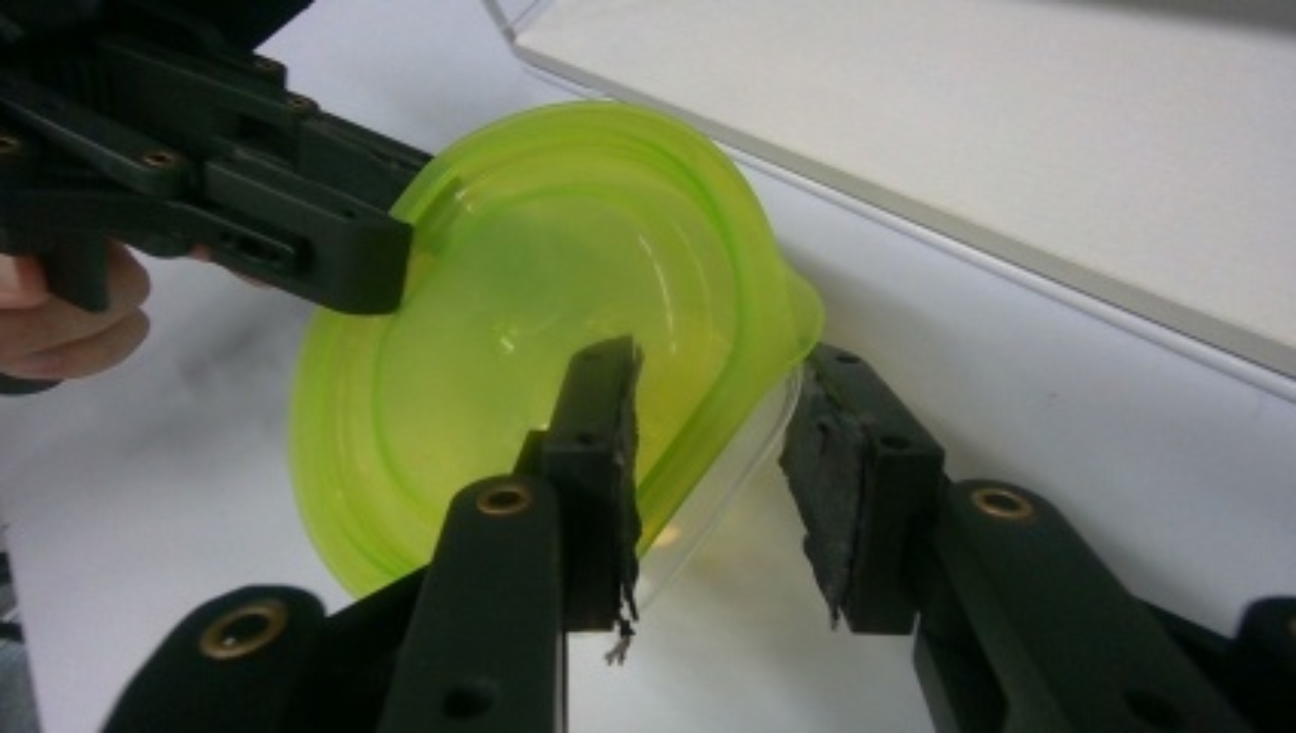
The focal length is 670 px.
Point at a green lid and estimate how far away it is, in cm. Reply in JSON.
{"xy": [582, 212], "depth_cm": 12.8}
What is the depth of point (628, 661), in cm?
15.1
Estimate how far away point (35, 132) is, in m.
0.123
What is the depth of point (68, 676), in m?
0.204
